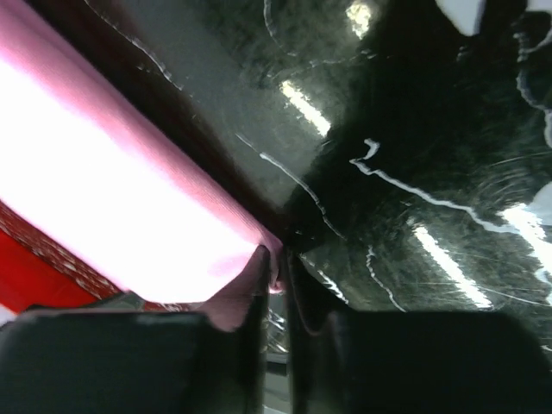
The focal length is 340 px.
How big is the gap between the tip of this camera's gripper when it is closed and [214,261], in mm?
36

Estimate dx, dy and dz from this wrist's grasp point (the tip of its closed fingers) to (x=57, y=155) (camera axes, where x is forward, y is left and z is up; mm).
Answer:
(5, 100, 45)

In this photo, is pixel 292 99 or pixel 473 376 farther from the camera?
pixel 292 99

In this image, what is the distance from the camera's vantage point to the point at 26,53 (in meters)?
0.110

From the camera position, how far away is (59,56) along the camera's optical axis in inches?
4.38

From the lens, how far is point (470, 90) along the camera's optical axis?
6.9cm

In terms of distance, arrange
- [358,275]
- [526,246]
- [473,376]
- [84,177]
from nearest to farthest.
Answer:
[473,376] < [526,246] < [358,275] < [84,177]

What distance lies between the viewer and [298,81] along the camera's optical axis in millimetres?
87

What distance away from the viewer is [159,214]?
0.503 feet

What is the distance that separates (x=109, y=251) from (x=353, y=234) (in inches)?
7.21

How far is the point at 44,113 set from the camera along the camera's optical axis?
0.130 metres

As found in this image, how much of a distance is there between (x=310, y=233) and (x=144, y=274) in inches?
6.01

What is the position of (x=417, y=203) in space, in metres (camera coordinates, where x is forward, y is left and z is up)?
(0.097, -0.040, 0.002)

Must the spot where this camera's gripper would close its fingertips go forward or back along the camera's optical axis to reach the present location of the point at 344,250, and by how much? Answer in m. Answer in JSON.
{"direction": "back", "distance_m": 0.019}

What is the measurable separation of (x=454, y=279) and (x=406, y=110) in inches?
2.55

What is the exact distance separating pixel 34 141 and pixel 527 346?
0.187 meters

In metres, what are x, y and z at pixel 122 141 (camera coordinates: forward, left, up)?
(0.123, 0.057, 0.026)

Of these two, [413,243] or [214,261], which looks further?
[214,261]

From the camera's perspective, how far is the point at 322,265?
0.145 m

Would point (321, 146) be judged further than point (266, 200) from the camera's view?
No

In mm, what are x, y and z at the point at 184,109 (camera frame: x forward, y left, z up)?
(115, 33, 35)

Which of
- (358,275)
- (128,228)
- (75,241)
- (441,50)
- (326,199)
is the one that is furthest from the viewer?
(75,241)

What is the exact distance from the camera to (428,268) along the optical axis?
0.377 ft

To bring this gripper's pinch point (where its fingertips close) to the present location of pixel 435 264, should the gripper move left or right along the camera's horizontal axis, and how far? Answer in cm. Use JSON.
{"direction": "right", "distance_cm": 5.4}

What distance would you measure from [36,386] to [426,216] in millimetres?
96

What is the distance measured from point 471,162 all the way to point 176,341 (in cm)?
7.7

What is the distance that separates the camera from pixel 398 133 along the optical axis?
0.275ft
